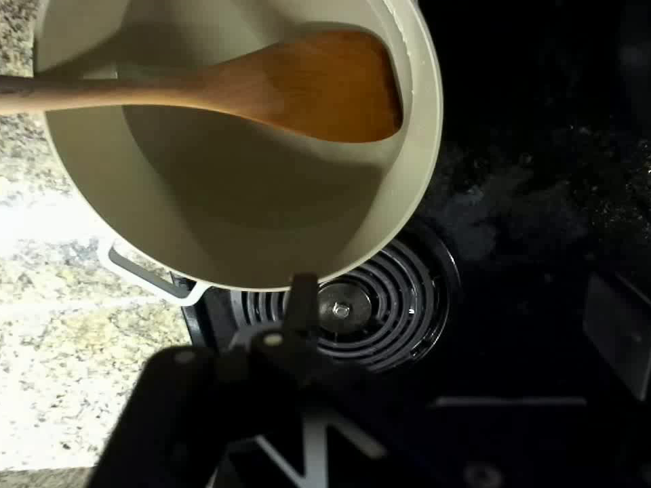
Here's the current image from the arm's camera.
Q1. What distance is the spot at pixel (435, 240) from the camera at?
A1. 18.7 inches

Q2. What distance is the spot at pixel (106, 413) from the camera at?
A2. 27.0 inches

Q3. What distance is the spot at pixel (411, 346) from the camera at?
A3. 20.6 inches

